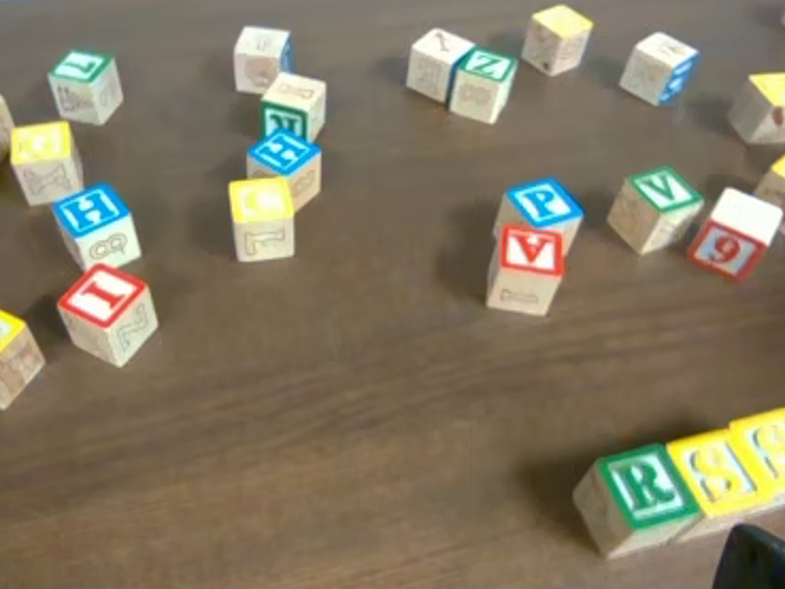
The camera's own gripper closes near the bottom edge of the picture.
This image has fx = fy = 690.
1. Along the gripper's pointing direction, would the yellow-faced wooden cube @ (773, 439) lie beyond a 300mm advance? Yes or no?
No.
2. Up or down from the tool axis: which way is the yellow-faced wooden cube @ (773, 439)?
Down.
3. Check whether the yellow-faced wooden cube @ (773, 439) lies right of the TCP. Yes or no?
Yes.
